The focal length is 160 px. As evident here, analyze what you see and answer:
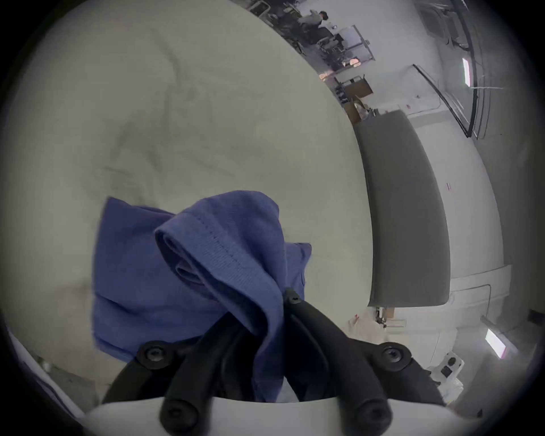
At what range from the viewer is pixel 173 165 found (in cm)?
16.2

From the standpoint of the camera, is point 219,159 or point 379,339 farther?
point 379,339

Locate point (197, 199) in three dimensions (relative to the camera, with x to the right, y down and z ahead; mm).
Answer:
(-90, -23, 180)

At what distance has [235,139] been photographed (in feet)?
0.767

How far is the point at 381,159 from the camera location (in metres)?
0.948

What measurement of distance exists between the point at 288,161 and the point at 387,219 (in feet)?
2.797

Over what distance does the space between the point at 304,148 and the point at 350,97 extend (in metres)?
5.622

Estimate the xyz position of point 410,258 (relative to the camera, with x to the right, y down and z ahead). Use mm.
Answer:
(772, 222, 675)

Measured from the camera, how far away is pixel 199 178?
0.185 meters

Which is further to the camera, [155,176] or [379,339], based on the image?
[379,339]

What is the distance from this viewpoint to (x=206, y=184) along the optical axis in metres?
0.192

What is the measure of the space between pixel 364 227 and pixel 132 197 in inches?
33.84

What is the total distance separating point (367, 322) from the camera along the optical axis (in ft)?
2.317

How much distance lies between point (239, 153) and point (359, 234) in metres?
0.623

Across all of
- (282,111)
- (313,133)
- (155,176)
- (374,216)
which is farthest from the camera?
(374,216)

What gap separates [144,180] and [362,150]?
134.7cm

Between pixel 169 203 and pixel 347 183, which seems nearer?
pixel 169 203

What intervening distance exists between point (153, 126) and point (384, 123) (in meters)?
1.499

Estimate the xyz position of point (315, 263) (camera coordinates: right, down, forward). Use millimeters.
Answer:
(96, 101, 346)

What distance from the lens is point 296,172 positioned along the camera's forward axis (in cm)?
34.2

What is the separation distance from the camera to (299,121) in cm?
40.3

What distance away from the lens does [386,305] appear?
68.7 centimetres

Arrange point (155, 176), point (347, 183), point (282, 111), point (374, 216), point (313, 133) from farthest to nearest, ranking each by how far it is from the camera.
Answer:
point (374, 216) > point (347, 183) > point (313, 133) > point (282, 111) > point (155, 176)
